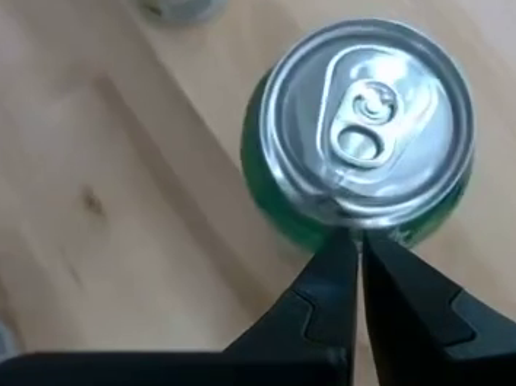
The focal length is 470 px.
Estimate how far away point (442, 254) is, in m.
0.23
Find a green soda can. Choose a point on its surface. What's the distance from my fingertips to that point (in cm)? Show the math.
Where the fingertips would meet: pixel (371, 257), depth ≈ 10.9 cm
Green soda can: pixel (363, 120), depth ≈ 11.4 cm
Forward = object depth − fingertip depth = 11.4 − 10.9 = 0.5 cm
Right of the fingertips ≈ -0.2 cm
Down from the fingertips ≈ -3.2 cm
Distance = √(forward² + right² + down²) = √(0.5² + (-0.2)² + (-3.2)²) = 3.2 cm
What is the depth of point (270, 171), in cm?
10.8
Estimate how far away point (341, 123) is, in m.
0.11
